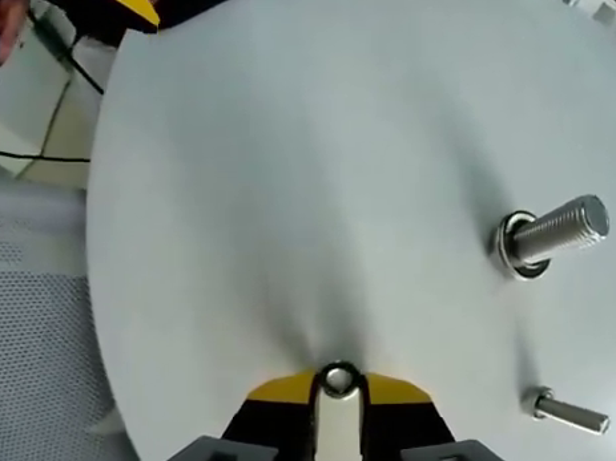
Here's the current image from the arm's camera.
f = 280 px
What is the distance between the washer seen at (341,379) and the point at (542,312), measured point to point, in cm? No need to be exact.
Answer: I'd say 12 centimetres.
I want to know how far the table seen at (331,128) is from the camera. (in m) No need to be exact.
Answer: That's 0.15 metres.
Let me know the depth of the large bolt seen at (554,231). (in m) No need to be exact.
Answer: It's about 0.08 metres away.
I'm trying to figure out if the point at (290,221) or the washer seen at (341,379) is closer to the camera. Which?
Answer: It looks like the washer seen at (341,379) is nearer.
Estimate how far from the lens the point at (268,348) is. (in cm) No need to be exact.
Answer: About 12 centimetres from the camera.
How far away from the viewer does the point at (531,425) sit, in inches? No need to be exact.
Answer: 4 inches from the camera.
